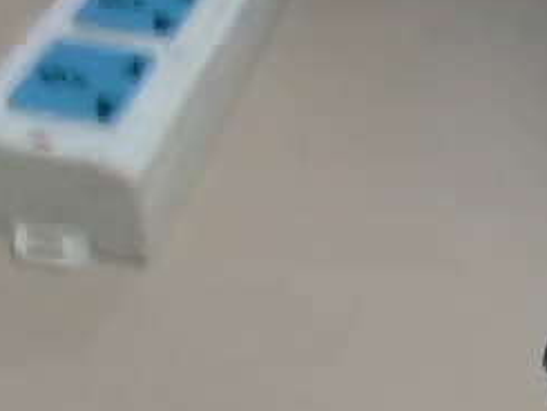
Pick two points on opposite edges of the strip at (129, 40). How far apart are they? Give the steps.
Actual size ≈ 6.1 cm
Edges: (58, 0), (233, 99)
Size in pixels = sqrt((233 - 58)^2 + (99 - 0)^2) = 201 px
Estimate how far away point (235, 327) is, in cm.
22.6
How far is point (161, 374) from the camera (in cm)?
21.8
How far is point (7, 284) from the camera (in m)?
0.241
